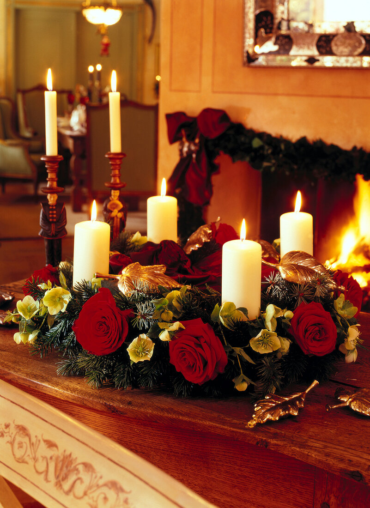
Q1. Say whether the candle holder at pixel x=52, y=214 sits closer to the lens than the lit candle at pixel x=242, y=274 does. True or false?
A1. false

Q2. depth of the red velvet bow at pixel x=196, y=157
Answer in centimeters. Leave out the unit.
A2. 340.9

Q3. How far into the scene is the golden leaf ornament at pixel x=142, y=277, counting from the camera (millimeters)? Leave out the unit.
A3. 1608

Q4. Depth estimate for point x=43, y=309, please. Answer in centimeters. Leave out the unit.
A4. 162.2

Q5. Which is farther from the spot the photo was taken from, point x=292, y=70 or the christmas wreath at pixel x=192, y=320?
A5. point x=292, y=70

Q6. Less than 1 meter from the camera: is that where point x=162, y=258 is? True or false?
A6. false

